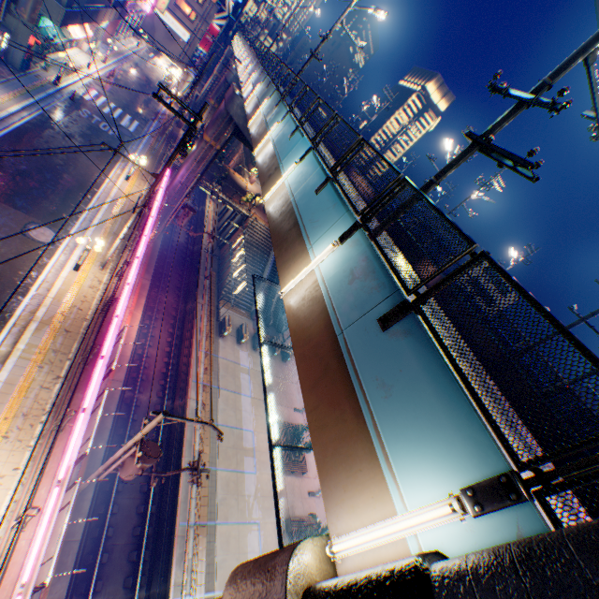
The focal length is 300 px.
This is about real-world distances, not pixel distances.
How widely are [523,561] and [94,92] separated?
127ft

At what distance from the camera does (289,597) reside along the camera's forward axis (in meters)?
3.33

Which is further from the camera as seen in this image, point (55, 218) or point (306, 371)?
point (55, 218)

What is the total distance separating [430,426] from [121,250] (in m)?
18.8

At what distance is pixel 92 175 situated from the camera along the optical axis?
20156mm

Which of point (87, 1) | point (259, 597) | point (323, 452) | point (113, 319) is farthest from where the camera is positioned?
point (87, 1)

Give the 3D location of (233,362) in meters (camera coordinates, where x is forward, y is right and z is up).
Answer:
(27.06, -5.96, -5.71)

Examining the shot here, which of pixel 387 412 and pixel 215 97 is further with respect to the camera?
pixel 215 97

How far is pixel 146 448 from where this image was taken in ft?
35.7

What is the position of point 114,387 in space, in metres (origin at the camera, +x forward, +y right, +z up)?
(18.53, -11.44, -5.41)

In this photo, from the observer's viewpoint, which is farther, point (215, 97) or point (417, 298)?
point (215, 97)

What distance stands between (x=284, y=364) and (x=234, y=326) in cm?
681

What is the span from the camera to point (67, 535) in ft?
43.4

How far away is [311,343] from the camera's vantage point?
602 cm

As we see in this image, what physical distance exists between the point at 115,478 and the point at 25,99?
24.7 m

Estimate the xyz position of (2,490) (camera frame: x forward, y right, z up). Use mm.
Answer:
(8586, -8519, -5487)

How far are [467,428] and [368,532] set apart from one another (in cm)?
180

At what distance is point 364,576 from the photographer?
307cm

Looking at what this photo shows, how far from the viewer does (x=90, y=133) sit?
75.6ft

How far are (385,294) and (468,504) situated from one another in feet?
9.92

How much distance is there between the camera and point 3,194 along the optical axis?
48.1 ft

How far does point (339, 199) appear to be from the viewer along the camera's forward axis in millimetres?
7445

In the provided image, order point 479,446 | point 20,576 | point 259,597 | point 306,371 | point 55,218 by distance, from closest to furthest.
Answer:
point 479,446, point 259,597, point 306,371, point 20,576, point 55,218
